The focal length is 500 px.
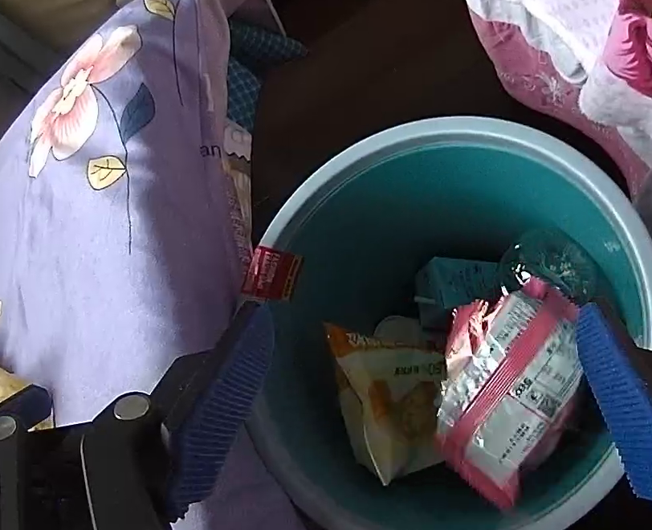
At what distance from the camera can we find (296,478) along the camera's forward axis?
0.253m

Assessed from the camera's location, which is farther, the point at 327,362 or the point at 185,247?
the point at 327,362

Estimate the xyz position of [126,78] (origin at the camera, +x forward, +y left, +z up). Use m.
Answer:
(0.359, 0.169, 0.142)

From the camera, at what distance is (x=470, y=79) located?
32.00 inches

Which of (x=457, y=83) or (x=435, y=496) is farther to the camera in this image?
(x=457, y=83)

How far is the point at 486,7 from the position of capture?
1.336 feet

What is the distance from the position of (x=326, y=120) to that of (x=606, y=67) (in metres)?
0.804

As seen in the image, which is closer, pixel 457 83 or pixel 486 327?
pixel 486 327

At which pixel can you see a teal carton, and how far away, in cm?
(457, 285), 37.8 cm

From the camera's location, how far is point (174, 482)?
0.077 meters

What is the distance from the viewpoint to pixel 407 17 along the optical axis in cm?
93.4

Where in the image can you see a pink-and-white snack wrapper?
[505, 401]

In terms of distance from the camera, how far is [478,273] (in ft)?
1.262

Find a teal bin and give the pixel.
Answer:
(466,185)

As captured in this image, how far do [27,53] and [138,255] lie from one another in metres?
0.967

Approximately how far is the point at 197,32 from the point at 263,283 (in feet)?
0.828

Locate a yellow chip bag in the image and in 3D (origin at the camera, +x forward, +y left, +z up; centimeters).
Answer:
(389, 385), at (30.5, -3.8, -7.7)

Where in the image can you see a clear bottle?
(551,266)

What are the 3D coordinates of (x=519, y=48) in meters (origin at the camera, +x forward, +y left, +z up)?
(0.436, -0.192, 0.217)

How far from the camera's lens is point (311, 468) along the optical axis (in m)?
0.268

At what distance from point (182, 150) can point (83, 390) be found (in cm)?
17.8

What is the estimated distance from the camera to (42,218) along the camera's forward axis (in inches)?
14.31
